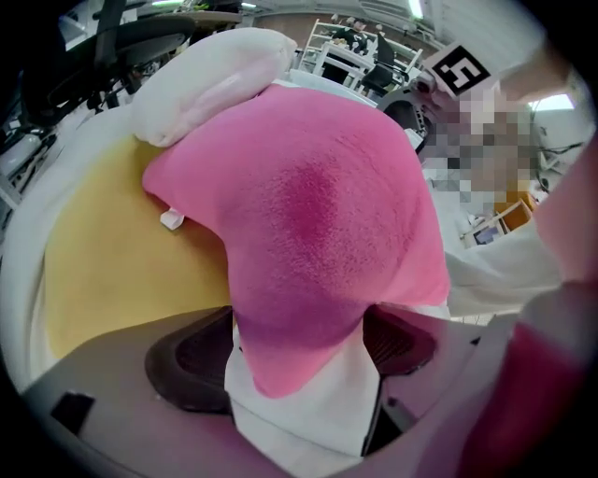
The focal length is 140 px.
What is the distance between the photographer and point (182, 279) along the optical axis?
10.0cm

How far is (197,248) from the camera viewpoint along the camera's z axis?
0.375ft

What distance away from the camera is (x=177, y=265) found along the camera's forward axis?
0.334 feet

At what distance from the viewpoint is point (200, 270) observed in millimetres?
109

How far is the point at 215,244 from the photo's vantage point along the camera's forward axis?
12.1 centimetres

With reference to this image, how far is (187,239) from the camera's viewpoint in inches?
4.47

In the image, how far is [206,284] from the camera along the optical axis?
107mm

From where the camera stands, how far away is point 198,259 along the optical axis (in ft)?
0.366
